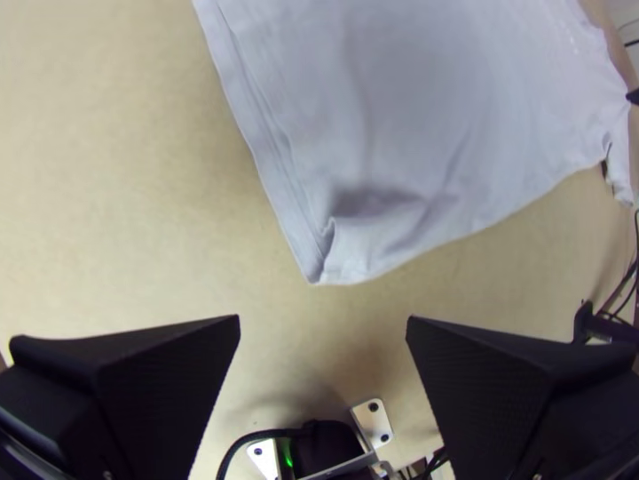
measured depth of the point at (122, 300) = 6.9 in
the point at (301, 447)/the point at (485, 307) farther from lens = the point at (485, 307)
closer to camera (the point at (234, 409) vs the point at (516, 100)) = the point at (234, 409)
